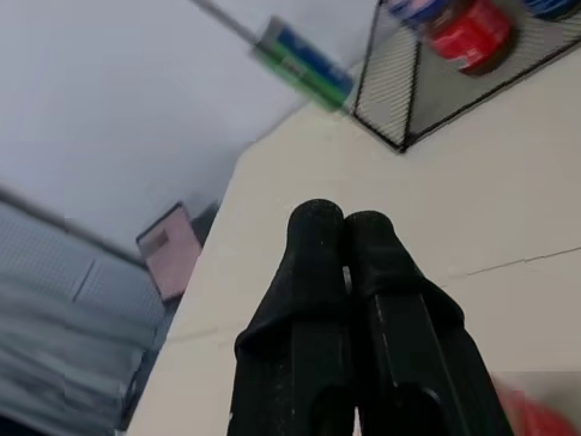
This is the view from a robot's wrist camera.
1. how far away is point column 566, row 319 from the camera in this shot
Report lengths in millimetres.
240
2. Camera distance of point column 464, row 40? Report lengths in millimetres.
375
3. Where along the depth axis is point column 564, row 16, counting from the camera? Report lengths in millimetres.
349
